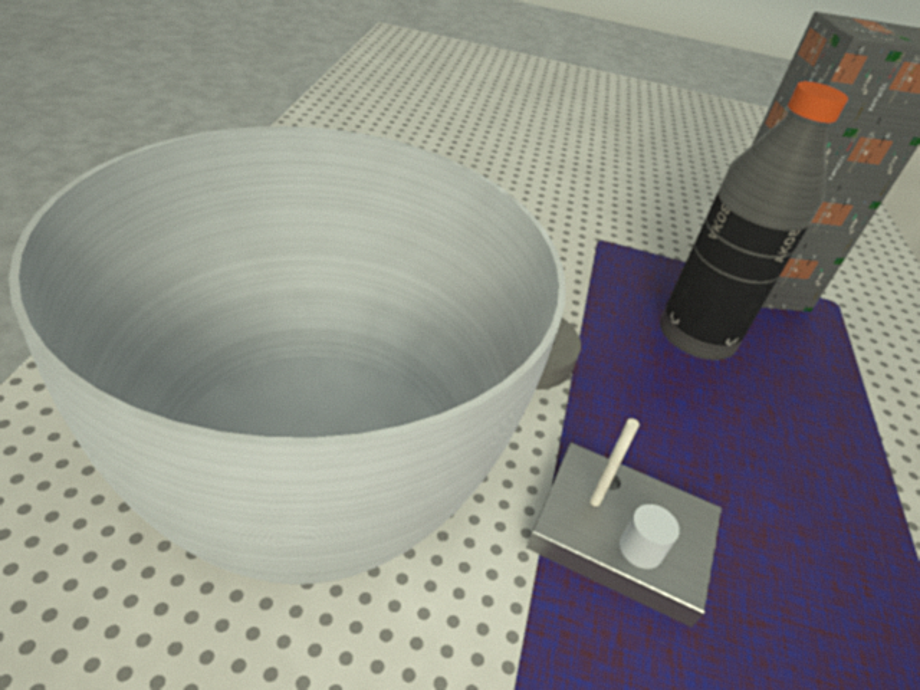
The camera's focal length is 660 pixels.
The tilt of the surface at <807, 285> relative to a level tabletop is 90 degrees.
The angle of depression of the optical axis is 41 degrees.
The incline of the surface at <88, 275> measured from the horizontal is 85 degrees.
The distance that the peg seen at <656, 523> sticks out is 2.4 cm.
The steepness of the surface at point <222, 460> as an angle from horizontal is 89 degrees.
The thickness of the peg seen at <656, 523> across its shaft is 2.4 cm.
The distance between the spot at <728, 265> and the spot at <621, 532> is 20.9 cm.
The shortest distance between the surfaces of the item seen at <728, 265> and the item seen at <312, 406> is 17.7 cm.
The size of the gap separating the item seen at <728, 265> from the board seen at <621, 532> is 15.1 cm.
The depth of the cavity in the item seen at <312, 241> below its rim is 14.6 cm.
